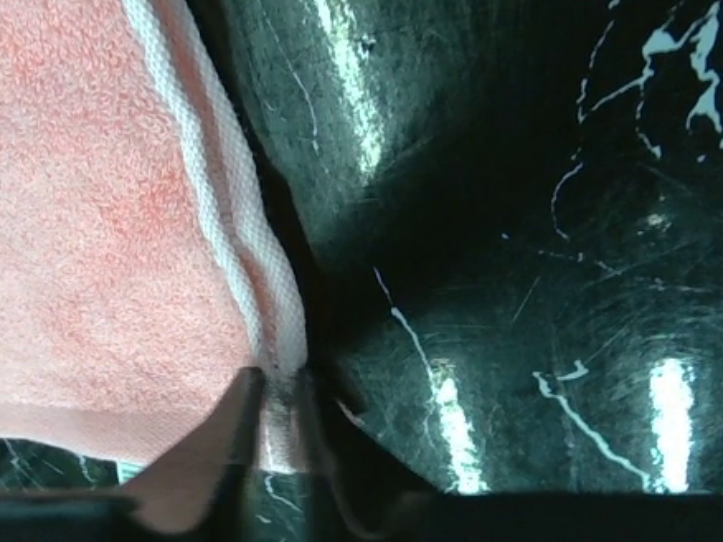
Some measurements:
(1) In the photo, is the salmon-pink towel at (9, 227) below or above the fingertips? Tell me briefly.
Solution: In the photo, the salmon-pink towel at (9, 227) is above the fingertips.
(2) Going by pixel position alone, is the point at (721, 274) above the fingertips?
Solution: Yes.
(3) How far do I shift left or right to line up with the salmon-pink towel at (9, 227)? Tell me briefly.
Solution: That's 6.6 cm to the left.
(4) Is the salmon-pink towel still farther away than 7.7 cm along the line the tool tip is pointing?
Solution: No
